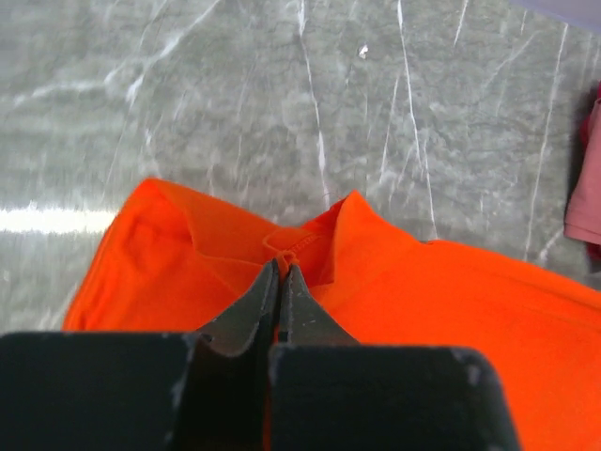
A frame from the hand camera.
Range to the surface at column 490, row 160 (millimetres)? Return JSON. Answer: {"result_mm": 372}
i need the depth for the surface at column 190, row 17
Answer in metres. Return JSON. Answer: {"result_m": 0.261}
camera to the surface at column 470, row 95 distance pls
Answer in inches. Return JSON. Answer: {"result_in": 14.3}
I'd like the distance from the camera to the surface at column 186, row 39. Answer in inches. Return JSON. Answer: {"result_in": 10.2}
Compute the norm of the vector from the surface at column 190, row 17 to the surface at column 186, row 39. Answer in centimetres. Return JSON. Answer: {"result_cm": 1.7}
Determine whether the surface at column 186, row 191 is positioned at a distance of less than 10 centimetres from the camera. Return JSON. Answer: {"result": false}
